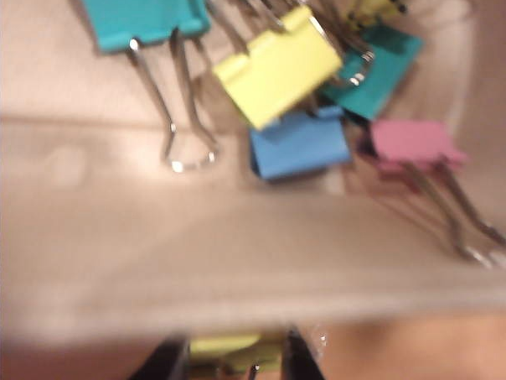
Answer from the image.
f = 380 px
Operator: left/right distance from the fingertips to the yellow clip seen at <286, 65>
Measure in millimeters.
Robot: 12 to the right
Operator: Estimate how much forward motion is left before the fingertips come level with the yellow clip seen at <286, 65>. Measure in millimeters. Leave out the unit.
Robot: 26
